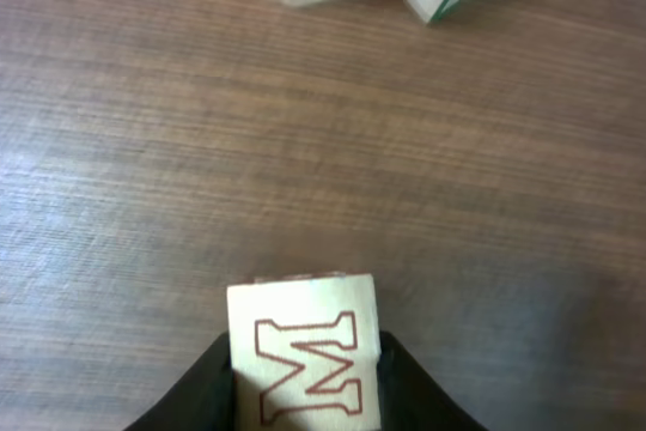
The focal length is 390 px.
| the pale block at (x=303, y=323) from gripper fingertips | 1.0 inches |
